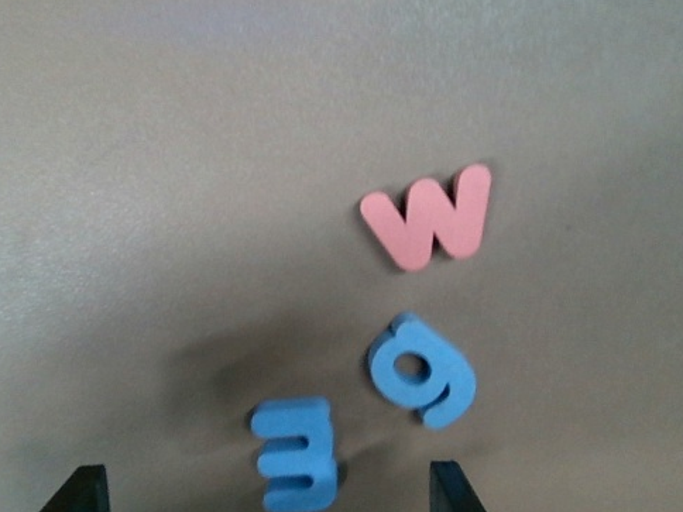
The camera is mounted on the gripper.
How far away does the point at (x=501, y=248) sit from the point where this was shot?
I'd say 16.4 cm.
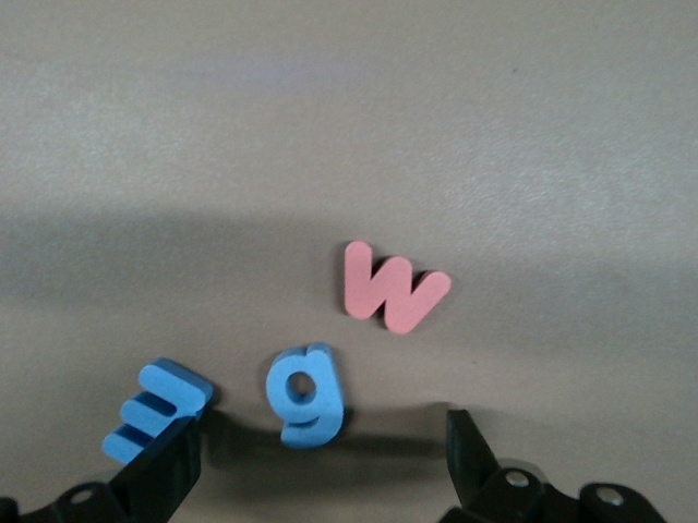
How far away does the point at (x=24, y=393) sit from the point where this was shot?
I'd say 14.9 cm.
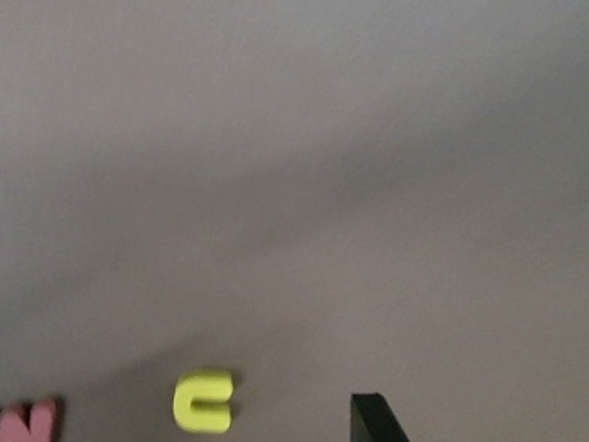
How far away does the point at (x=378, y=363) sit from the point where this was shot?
I'd say 28.1 cm.
